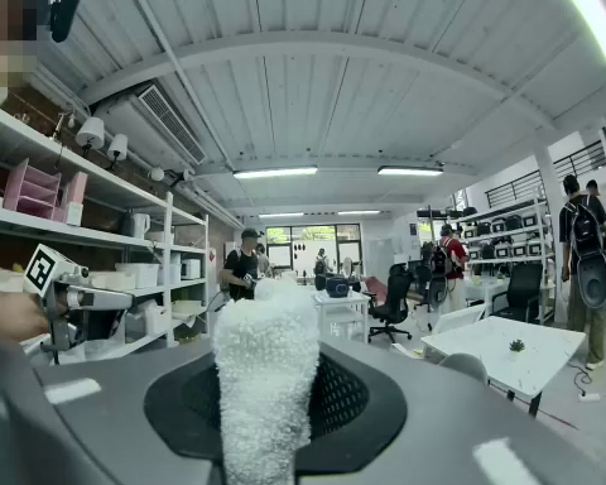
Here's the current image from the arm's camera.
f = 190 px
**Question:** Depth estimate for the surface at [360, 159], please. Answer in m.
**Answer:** That's 2.961 m.

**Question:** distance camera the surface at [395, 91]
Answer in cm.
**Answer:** That's 160.4 cm.

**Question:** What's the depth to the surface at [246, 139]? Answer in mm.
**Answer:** It's roughly 2318 mm from the lens.

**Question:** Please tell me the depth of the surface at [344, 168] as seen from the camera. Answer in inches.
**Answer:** Close to 114.7 in.

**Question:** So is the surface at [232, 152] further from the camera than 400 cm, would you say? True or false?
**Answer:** False

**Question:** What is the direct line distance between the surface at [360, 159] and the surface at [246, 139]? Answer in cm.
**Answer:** I get 182.5 cm.

